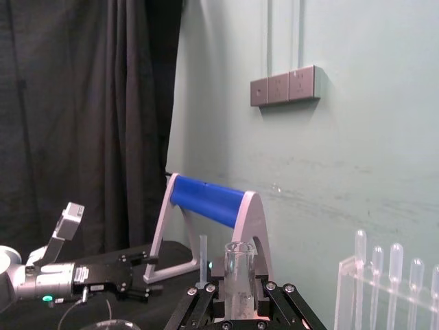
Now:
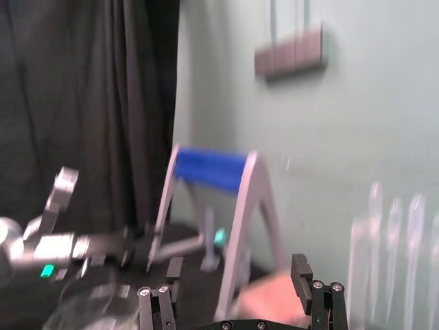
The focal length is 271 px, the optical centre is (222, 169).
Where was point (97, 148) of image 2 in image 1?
[91, 164]
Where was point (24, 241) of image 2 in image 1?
[26, 269]
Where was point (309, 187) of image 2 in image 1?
[299, 213]
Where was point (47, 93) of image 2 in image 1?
[45, 108]
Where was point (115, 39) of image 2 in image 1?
[116, 61]
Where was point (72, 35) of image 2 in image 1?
[73, 54]
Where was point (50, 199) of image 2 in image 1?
[57, 231]
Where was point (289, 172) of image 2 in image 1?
[280, 198]
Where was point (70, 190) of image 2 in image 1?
[77, 223]
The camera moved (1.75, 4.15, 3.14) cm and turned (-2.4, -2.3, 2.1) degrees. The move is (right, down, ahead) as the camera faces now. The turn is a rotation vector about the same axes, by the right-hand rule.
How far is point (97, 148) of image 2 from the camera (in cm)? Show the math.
Same point in image 1: (91, 164)
Lens distortion: small
With the camera's turn undone = (91, 164) rotated by (2.4, 2.3, -2.1) degrees = (104, 157)
Disparity in y = 157 − 148 = 9 px, too small to triangulate
Depth ≈ 117.1 cm
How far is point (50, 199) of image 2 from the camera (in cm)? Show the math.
Same point in image 1: (57, 231)
Lens distortion: small
With the camera's turn undone = (57, 231) rotated by (2.4, 2.3, -2.1) degrees = (75, 223)
Disparity in x = 75 − 50 = 25 px
Pixels from centre = 75 − 222 = -147 px
Depth = (focal length × move right − pixels from centre × move ahead) ÷ disparity = (271 × 1.75 − (-147) × 3.14) ÷ 25 = (474.25 − (-461.58)) ÷ 25 = 935.83 ÷ 25 = 37.4 cm
